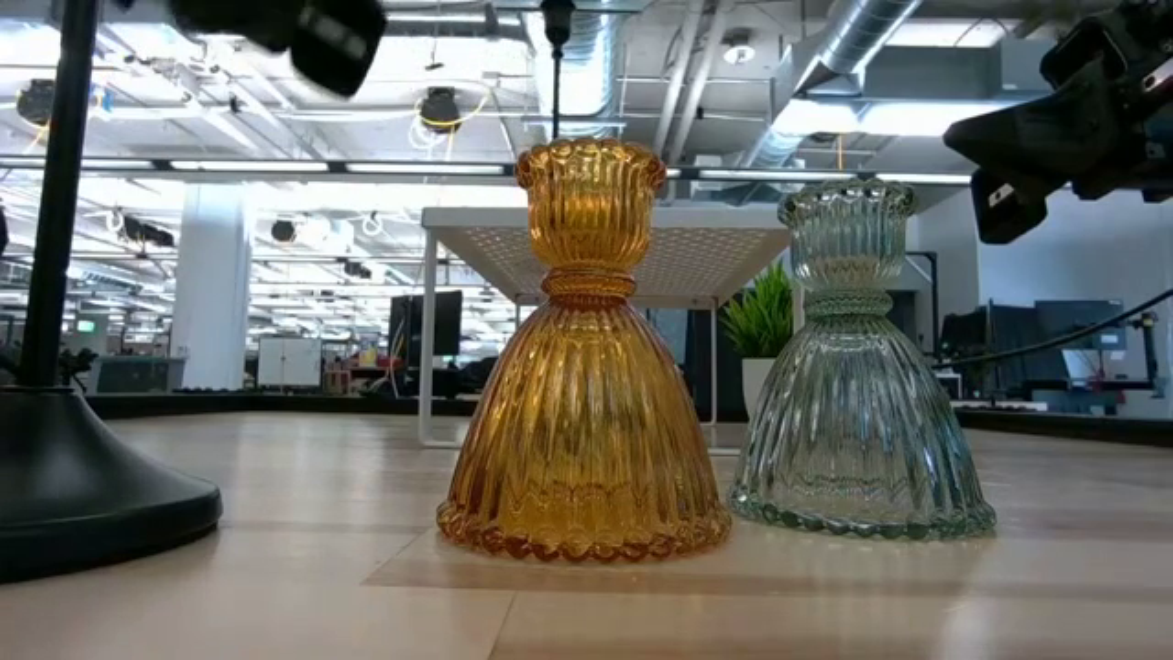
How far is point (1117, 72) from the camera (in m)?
0.361
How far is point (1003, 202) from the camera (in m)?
0.433
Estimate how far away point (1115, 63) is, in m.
0.361
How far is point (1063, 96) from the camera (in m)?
0.349
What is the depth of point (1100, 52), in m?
0.367
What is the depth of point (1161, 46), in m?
0.345
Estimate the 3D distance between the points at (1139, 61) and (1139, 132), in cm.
6.2
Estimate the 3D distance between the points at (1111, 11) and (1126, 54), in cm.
3.2
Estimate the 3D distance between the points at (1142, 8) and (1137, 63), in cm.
2.9
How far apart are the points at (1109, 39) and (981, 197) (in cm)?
11.8
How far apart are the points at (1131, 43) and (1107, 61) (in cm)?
1.3
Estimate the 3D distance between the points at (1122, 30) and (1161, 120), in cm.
6.5
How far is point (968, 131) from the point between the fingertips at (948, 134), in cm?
1.0
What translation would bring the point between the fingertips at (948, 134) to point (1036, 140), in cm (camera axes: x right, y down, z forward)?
3.9, 1.0, -2.0
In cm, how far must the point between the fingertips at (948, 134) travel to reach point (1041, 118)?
4.9
